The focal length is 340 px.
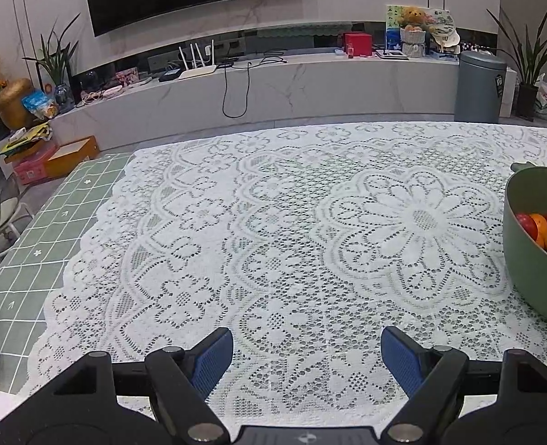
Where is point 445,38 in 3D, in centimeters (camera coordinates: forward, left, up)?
(155.5, -94.0, 107.7)

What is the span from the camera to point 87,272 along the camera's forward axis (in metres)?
0.374

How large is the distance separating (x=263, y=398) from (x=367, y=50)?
181.9cm

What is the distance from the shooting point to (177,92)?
5.497ft

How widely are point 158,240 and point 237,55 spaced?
1702 millimetres

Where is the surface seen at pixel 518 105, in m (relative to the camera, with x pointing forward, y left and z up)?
(1.609, -1.476, 0.765)

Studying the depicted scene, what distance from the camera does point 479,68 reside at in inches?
51.11

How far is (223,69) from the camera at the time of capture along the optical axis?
1.638 m

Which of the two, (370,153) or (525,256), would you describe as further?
(370,153)

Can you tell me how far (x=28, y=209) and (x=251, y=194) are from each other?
130.0cm

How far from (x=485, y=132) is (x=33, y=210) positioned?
1.889m

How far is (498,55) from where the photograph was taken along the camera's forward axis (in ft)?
5.279

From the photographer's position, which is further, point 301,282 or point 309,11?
point 309,11

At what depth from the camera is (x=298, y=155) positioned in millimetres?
526

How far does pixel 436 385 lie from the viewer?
70mm

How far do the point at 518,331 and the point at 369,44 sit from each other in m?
1.758

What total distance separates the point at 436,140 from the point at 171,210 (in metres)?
0.438

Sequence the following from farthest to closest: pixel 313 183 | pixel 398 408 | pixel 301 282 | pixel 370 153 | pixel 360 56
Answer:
pixel 360 56, pixel 370 153, pixel 313 183, pixel 301 282, pixel 398 408

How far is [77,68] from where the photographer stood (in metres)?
1.794

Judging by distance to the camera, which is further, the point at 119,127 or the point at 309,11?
the point at 119,127

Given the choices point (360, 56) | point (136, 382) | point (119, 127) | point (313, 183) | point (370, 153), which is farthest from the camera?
point (119, 127)

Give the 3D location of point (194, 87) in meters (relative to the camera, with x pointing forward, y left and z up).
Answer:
(1.659, 0.422, 0.709)

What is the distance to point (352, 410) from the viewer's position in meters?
0.211
